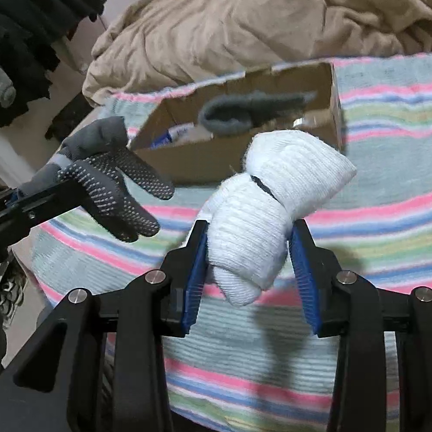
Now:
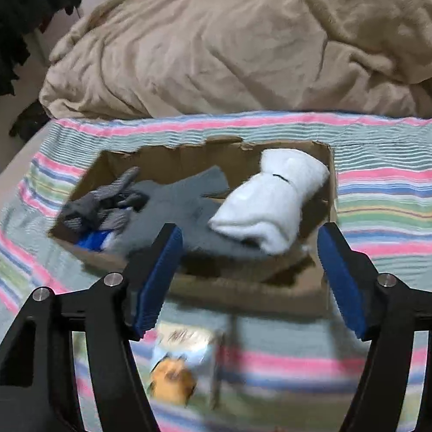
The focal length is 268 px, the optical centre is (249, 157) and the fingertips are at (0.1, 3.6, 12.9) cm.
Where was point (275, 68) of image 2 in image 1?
[290, 30]
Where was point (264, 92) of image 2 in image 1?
[284, 49]
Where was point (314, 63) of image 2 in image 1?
[318, 22]
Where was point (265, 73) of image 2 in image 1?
[283, 35]
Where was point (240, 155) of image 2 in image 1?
[271, 79]
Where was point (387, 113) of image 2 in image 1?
[380, 55]
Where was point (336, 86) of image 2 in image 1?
[336, 37]
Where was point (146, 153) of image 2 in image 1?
[201, 92]
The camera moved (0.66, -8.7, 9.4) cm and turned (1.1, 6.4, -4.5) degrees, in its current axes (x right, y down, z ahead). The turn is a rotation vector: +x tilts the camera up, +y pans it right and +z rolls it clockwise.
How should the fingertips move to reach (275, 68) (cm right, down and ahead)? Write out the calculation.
Match in image 1: (290, 30)
Lens distortion: too large to triangulate
Depth by eye ≈ 31.5 cm
Right of the camera ≈ 3.1 cm
Down from the camera ≈ -11.0 cm
Offset = (right, down, depth) - fingertips = (3.1, -11.0, 31.5) - (0.1, 3.6, 12.9) = (3.0, -14.6, 18.6) cm
Would closing now pinch that exact spot? no
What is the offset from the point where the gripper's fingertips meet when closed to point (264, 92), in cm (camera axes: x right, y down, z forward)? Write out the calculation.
Match in image 1: (284, 49)
Lens distortion: too large to triangulate
Depth by eye ≈ 33.5 cm
Right of the camera ≈ 1.9 cm
Down from the camera ≈ -8.3 cm
Offset = (right, down, depth) - fingertips = (1.9, -8.3, 33.5) - (0.1, 3.6, 12.9) = (1.8, -11.9, 20.6) cm
Would closing now pinch that exact spot? no
